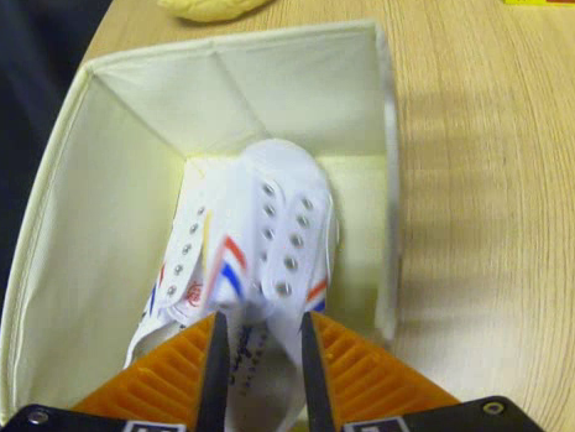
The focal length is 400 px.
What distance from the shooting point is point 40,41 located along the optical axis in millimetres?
708

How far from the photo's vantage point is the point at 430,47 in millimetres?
351

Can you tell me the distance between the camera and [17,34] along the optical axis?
661mm

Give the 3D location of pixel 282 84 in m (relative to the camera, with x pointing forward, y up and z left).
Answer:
(0.246, 0.095, 0.002)

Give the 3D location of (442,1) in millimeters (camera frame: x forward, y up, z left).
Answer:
(362, 258, -176)

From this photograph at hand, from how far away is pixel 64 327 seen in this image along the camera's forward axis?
23.2cm

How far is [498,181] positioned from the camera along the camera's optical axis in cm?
29.7

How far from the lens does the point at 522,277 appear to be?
27.0cm

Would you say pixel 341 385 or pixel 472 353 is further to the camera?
pixel 472 353

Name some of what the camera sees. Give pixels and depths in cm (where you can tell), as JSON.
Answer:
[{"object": "white shoe", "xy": [278, 228]}, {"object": "open storage box", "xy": [73, 213], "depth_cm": 24.1}]

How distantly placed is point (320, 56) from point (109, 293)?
23.5 cm

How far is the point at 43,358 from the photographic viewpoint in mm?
213

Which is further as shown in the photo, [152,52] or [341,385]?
[152,52]

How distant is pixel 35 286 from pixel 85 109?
5.44 inches

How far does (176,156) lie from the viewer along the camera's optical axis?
1.109 ft

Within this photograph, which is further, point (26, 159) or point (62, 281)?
point (26, 159)

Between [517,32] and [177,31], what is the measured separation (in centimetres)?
41.5

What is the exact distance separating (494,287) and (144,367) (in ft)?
0.837
